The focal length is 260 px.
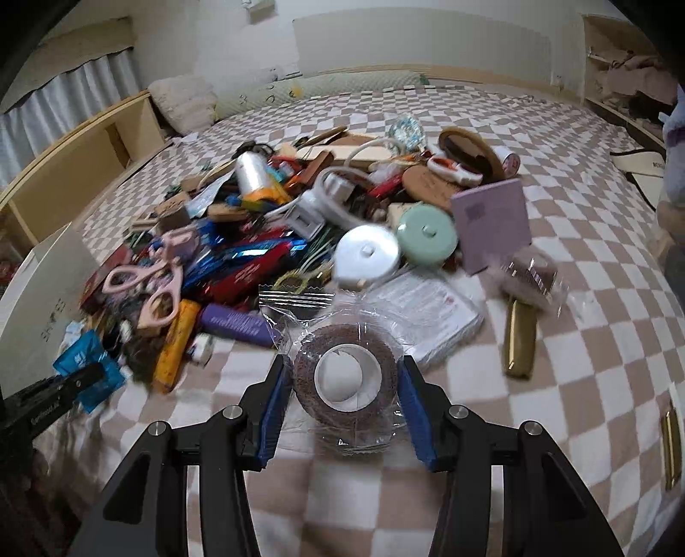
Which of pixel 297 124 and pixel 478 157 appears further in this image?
pixel 297 124

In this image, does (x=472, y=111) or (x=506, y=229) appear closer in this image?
(x=506, y=229)

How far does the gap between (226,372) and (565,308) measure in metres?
0.272

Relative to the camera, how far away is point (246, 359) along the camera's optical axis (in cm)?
18.3

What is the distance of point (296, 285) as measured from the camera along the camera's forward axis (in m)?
0.201

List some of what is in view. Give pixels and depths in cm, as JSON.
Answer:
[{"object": "gold bar", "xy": [520, 339], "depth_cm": 14.7}]

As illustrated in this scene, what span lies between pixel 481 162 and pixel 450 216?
0.325ft

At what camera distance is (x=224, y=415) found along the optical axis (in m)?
0.071

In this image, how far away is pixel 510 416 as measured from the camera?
123 millimetres

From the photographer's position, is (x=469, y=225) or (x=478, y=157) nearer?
(x=469, y=225)

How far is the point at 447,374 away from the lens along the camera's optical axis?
15.2 cm

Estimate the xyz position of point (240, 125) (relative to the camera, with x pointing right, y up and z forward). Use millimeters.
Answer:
(-362, 588, 732)

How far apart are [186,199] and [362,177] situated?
1.001 feet

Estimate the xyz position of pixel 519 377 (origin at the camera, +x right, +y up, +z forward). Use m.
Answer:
(0.113, -0.053, 0.138)

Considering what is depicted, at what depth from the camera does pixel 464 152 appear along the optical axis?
243 millimetres

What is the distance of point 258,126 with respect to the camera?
26.56 inches

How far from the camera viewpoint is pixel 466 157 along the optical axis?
247mm
